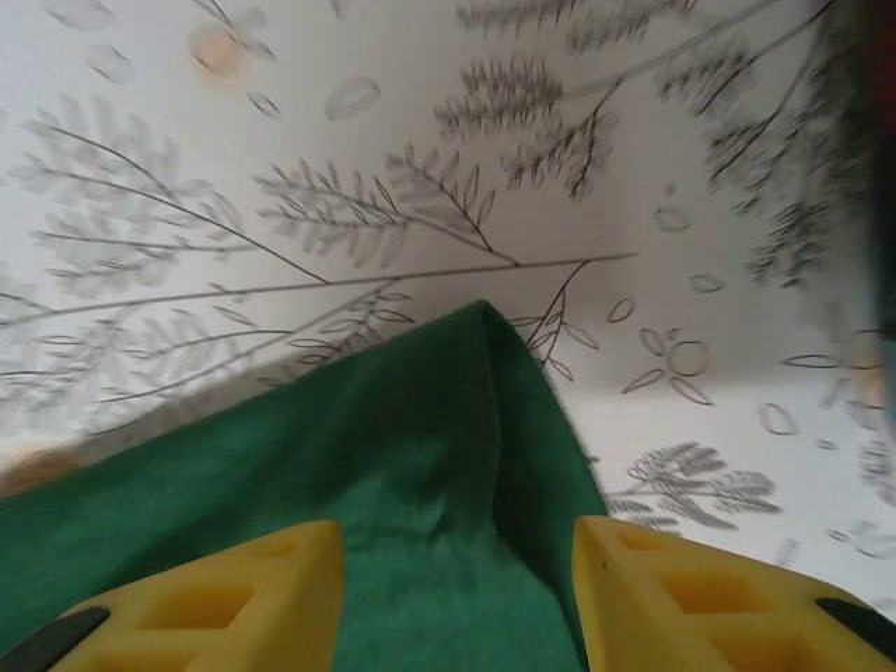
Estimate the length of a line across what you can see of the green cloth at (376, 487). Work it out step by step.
True size ≈ 12.5 cm
Endpoints: (45, 487), (595, 487)
Size in the image = 595 − 45 = 550 px
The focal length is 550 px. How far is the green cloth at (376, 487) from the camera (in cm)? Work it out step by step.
Depth = focal length × true size ÷ size in the image = 550 × 12.5 ÷ 550 = 12.5 cm
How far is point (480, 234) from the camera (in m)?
0.11
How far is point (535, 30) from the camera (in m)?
0.11
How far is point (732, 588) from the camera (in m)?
0.07
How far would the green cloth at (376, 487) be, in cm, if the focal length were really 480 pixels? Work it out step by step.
Depth = focal length × true size ÷ size in the image = 480 × 12.5 ÷ 550 = 10.9 cm
